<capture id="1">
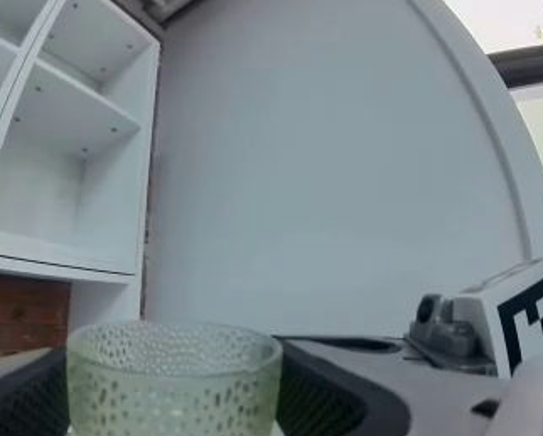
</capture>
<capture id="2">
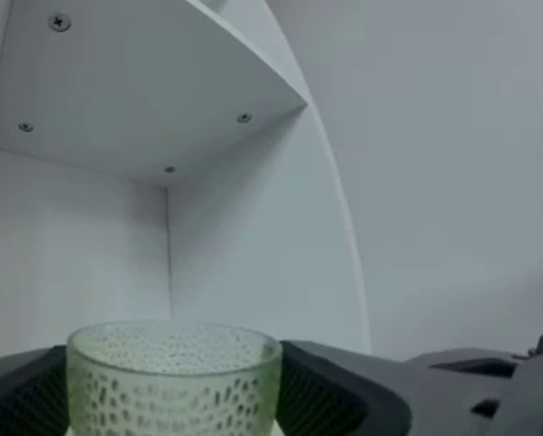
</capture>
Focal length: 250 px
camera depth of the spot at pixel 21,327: 15.4 centimeters.
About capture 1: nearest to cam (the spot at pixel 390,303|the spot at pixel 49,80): The spot at pixel 49,80.
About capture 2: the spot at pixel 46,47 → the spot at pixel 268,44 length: 25.5 centimeters.
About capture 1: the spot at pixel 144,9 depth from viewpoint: 102.3 centimeters.
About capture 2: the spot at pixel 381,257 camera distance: 51.1 centimeters.
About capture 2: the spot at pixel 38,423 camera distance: 4.2 centimeters.
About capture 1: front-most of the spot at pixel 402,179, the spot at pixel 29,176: The spot at pixel 29,176.
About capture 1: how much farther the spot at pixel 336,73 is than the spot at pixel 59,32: 31.0 centimeters.
